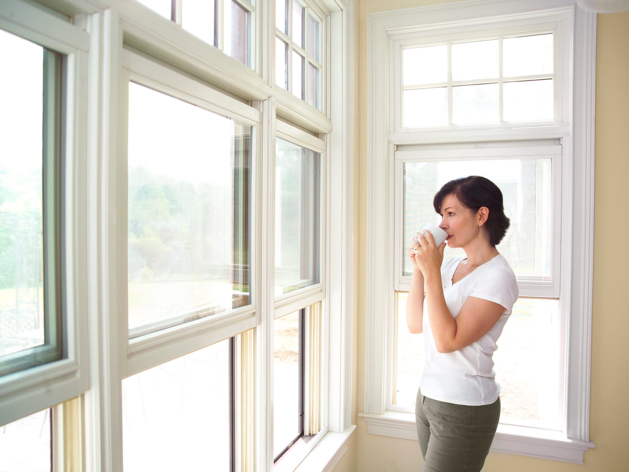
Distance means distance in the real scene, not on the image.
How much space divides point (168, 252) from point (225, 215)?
27cm

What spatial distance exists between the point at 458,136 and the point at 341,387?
1.44 meters

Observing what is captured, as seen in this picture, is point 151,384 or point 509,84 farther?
point 509,84

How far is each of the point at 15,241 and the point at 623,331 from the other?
8.08 ft

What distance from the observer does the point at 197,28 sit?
3.85 ft

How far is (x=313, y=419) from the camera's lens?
2112 mm

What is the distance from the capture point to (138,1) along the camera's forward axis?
0.95m

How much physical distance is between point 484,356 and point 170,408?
40.0 inches

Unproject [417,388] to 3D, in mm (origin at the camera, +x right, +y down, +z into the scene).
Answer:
(568, 837, 2366)

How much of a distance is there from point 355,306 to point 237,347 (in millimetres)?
1052

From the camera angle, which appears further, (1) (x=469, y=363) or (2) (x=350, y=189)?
(2) (x=350, y=189)

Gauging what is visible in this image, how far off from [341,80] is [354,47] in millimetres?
241

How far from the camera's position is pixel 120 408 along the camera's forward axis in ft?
2.87

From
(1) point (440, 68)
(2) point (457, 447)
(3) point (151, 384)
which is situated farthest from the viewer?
(1) point (440, 68)

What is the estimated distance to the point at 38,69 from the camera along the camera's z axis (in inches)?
29.3

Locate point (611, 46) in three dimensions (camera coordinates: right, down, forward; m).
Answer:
(1.42, -0.91, 2.08)

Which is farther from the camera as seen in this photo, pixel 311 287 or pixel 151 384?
pixel 311 287

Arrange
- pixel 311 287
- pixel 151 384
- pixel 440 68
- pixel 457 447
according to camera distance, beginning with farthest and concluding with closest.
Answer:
pixel 440 68 > pixel 311 287 > pixel 457 447 > pixel 151 384

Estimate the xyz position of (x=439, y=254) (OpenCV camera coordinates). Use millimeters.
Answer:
(445, 67, 1540)

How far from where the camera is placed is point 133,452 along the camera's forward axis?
1007mm

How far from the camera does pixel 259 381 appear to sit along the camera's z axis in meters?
1.43

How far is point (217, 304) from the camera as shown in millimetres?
1252

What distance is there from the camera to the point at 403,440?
2.31m
